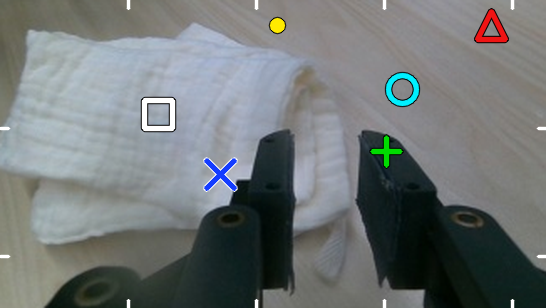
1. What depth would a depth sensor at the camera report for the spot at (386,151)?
roughly 87 mm
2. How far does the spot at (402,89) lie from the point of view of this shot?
roughly 171 mm
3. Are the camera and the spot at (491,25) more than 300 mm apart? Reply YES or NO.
NO
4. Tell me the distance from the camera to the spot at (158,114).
roughly 155 mm
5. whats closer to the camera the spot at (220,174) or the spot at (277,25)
the spot at (220,174)
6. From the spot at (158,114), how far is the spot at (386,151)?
roughly 102 mm
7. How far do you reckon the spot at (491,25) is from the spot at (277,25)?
roughly 116 mm
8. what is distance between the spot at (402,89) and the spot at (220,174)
roughly 95 mm
